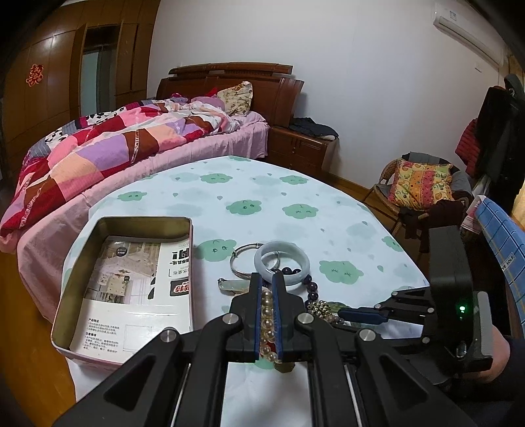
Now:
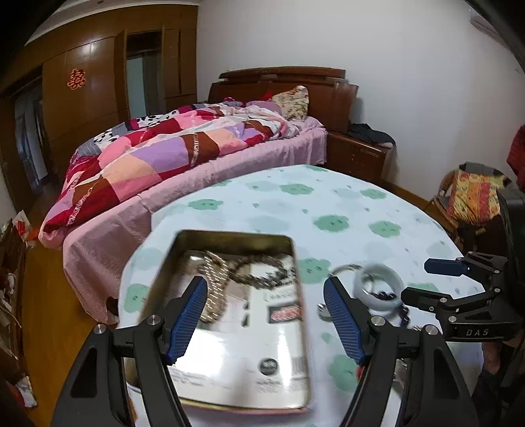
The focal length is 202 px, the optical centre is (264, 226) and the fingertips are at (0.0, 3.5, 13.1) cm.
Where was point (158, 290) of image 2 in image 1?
[82, 271]
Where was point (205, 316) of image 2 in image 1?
[119, 291]
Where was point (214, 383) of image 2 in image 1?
[125, 349]
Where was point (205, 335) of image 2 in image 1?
[118, 308]
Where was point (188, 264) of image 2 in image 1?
[109, 248]
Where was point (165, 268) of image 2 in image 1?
[88, 252]
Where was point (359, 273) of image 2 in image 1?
[260, 250]
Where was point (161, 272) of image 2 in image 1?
[83, 255]
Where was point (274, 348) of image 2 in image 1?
[173, 317]
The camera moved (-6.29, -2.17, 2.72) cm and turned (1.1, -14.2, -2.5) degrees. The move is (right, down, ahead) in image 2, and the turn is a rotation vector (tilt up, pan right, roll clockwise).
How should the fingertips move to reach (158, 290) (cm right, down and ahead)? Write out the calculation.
Match in image 1: (82, 271)
Lens distortion: too large to triangulate
Estimated depth ≈ 18.7 cm
Right of the camera ≈ -11.3 cm
Down from the camera ≈ 6.8 cm
From the fingertips = (right, down, depth) - fingertips = (-11.3, 6.8, 18.7) - (0.0, 3.5, 13.1) = (-11.3, 3.3, 5.6) cm
If I closed now, would that point be between the fingertips? no
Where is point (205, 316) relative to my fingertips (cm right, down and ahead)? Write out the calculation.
Match in image 1: (119, 291)
Lens distortion: too large to triangulate
Estimated depth ≈ 19.8 cm
Right of the camera ≈ -6.4 cm
Down from the camera ≈ 9.7 cm
From the fingertips = (right, down, depth) - fingertips = (-6.4, 9.7, 19.8) - (0.0, 3.5, 13.1) = (-6.4, 6.2, 6.7) cm
If I closed now, would that point be between the fingertips? no
